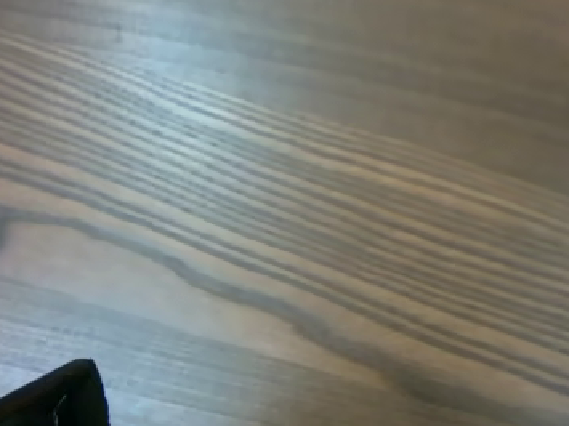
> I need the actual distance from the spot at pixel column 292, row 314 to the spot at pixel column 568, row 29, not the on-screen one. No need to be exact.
25 cm.
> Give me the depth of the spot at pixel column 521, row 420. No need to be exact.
30 cm.
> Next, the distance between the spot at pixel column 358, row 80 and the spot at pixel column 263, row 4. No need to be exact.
8 cm.
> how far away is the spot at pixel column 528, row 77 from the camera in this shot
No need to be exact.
31 cm.
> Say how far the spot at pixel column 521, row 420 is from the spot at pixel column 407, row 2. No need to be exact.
27 cm.
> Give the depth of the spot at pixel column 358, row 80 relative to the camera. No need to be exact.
33 cm.
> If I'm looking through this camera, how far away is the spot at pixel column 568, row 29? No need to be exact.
31 cm.
